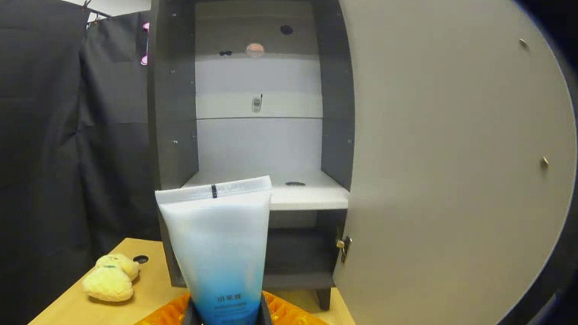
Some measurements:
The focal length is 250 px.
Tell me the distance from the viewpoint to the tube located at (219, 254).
89 mm.
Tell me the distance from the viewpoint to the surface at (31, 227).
475 mm.
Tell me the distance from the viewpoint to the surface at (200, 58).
601 mm.
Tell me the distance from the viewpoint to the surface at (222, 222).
87 mm.
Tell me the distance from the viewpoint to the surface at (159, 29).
342 mm.
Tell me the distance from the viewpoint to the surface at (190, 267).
90 mm.
